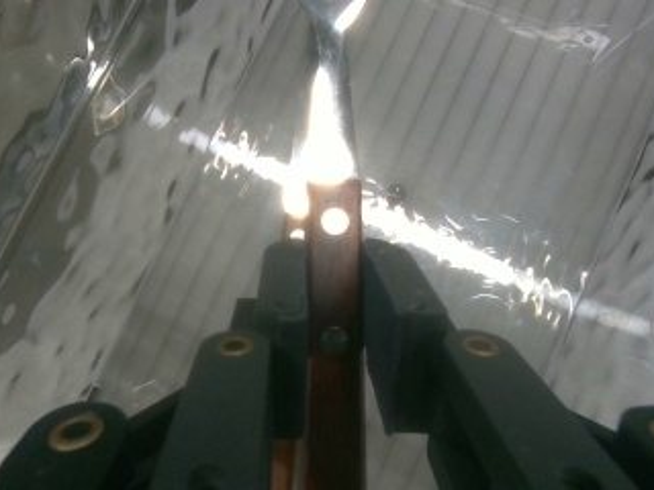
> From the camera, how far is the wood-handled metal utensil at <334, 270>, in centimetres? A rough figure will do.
It's 8 centimetres away.
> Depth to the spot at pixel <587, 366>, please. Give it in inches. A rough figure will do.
Around 6 inches.
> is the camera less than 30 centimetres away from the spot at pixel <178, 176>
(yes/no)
yes
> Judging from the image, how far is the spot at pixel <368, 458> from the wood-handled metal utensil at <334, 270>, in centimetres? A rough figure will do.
11 centimetres
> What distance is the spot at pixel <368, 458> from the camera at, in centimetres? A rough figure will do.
It's roughly 16 centimetres from the lens.
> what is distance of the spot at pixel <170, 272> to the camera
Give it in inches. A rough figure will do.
That's 7 inches.
